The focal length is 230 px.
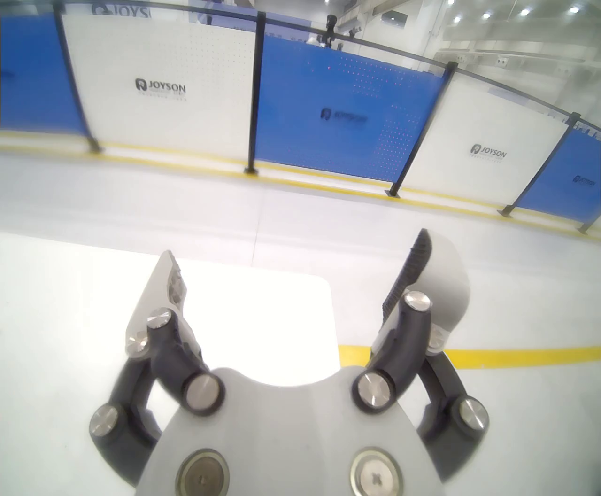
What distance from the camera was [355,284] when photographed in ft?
4.384

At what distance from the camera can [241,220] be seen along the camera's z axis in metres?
1.581

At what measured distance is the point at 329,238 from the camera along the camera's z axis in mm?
1589

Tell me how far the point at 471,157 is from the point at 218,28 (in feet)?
7.880

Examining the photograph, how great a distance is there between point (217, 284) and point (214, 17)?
191.3cm

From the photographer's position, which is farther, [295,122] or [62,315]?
[295,122]

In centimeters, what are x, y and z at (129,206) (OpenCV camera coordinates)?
(-113.0, -20.8, 149.9)

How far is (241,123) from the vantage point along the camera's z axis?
1.881 meters

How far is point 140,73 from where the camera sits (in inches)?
63.93

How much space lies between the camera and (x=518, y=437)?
2.824ft

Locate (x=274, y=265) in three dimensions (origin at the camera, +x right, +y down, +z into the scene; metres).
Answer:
(-0.126, 0.164, 1.327)

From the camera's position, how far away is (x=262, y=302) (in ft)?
1.389

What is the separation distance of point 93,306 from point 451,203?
2819 millimetres

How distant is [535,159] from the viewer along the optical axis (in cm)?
206.9

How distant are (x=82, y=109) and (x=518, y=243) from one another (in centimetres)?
405.1

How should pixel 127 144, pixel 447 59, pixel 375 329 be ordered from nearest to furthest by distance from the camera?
pixel 375 329 → pixel 447 59 → pixel 127 144

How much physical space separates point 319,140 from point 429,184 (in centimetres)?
125.2

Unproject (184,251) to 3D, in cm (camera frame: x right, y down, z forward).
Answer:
(-64.9, 7.8, 129.9)

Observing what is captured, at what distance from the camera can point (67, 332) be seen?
324 mm

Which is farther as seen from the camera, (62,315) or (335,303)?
(335,303)

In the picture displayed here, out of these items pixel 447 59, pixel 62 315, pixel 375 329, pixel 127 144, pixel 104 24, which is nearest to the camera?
pixel 62 315

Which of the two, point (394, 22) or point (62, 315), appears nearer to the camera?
point (62, 315)

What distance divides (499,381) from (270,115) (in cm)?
227.0
